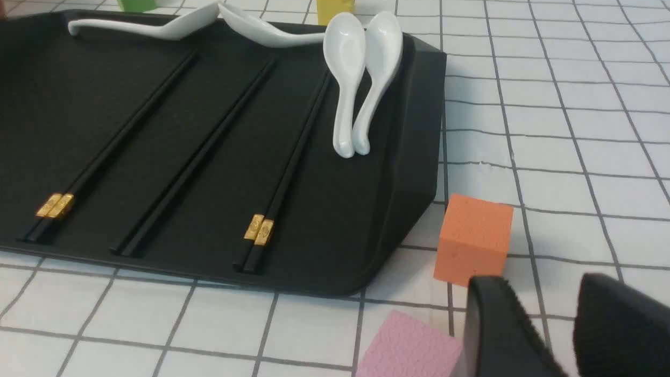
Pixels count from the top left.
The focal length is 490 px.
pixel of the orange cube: 474,239
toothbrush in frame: no
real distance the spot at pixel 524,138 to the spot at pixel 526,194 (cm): 6
